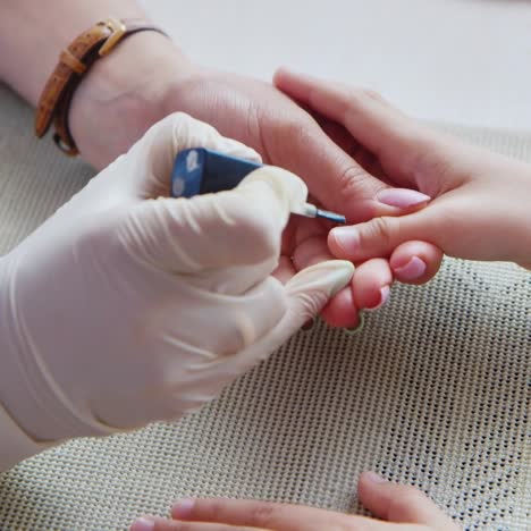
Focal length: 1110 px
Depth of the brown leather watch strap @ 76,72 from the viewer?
Close to 42.7 cm.

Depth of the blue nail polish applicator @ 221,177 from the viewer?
Close to 31.2 cm.

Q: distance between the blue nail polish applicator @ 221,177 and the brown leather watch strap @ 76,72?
Somewhere around 13.9 cm.

